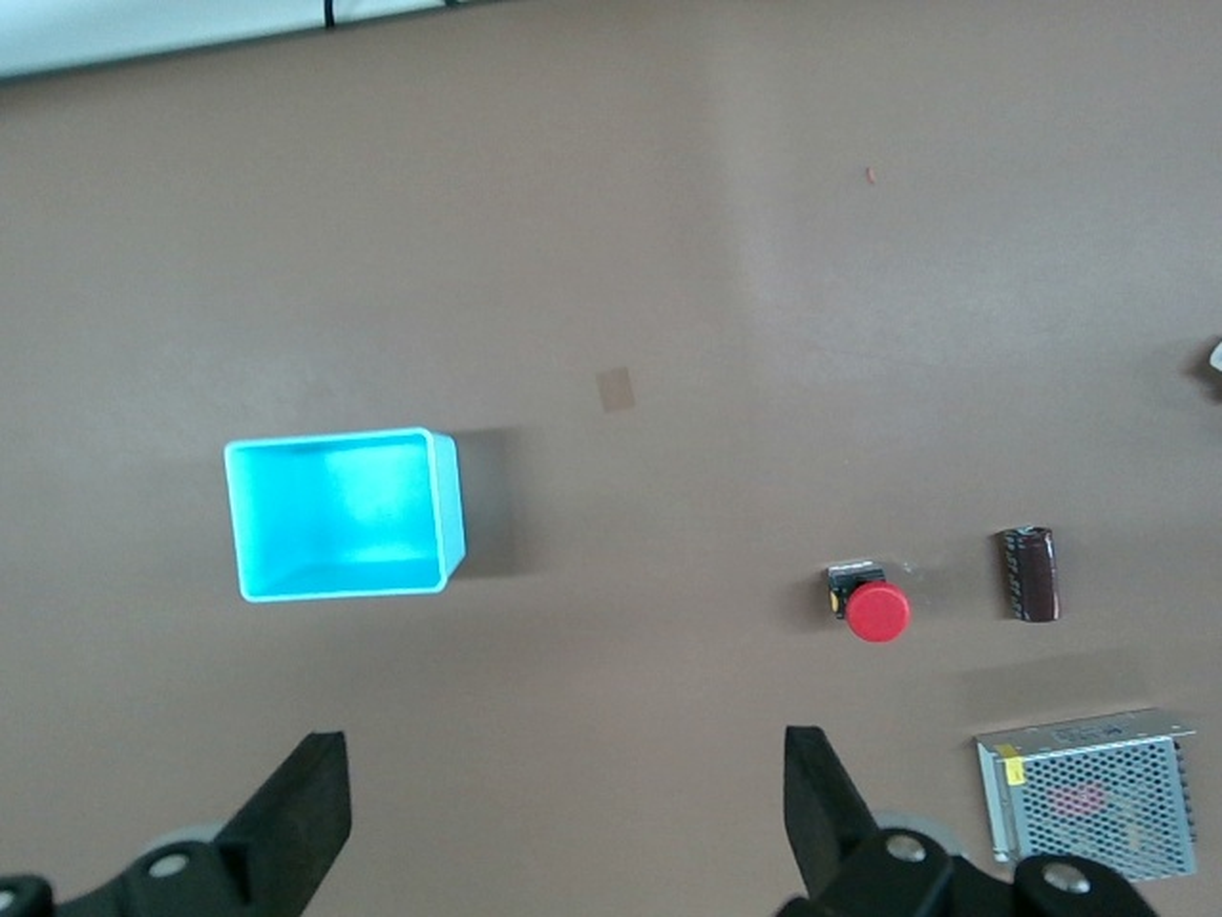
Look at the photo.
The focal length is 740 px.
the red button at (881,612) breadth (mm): 38
